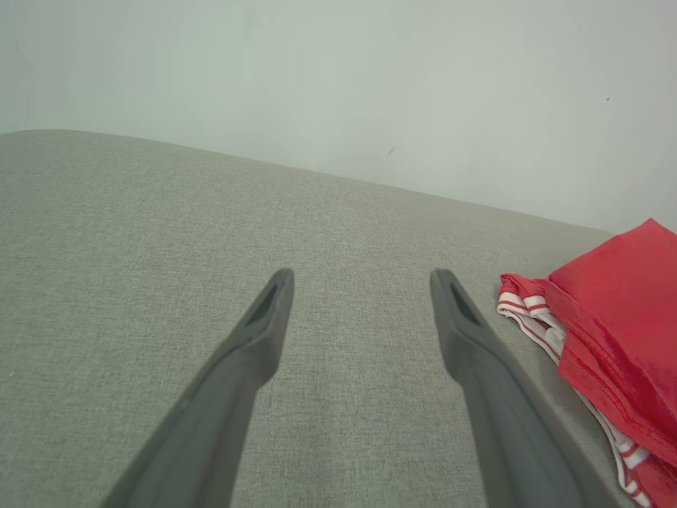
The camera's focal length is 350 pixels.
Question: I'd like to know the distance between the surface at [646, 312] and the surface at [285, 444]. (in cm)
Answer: Around 28.9 cm.

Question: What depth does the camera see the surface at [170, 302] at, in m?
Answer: Roughly 0.221 m.

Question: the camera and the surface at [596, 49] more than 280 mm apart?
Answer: Yes

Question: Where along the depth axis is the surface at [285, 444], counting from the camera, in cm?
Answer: It's 17.5 cm away.

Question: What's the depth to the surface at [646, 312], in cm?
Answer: 25.9 cm, roughly.

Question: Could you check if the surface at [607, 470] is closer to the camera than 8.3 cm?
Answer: No

